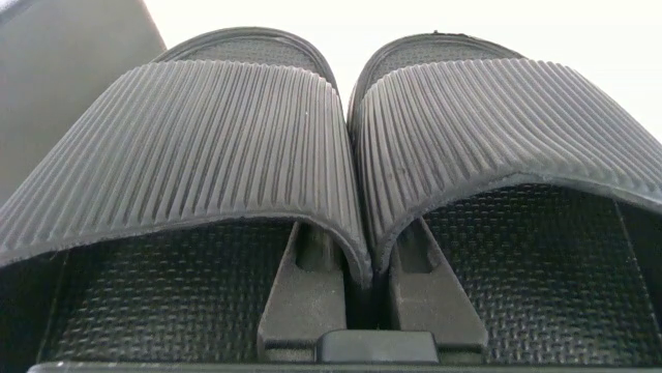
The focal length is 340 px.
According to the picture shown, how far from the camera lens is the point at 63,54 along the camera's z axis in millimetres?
398

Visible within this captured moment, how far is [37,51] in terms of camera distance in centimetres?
37.3

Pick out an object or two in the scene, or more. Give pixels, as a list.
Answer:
- black slippers (238, 135)
